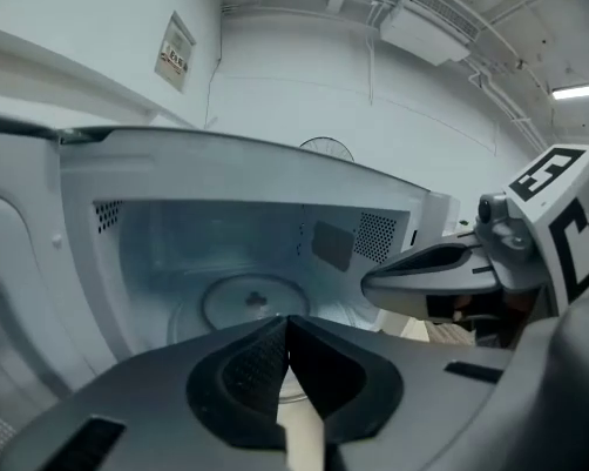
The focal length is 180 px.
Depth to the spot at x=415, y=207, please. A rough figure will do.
Roughly 20 cm.
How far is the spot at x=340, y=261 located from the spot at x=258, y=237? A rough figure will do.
Roughly 19 cm.
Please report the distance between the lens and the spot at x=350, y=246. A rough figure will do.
Roughly 29 cm.
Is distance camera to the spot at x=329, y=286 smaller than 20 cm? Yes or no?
No.
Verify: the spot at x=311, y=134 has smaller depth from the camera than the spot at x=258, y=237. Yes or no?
No.
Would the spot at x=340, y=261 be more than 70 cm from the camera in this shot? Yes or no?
No.
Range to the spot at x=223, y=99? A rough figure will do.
Roughly 146 cm.
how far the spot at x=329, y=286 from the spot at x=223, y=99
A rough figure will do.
Roughly 205 cm.
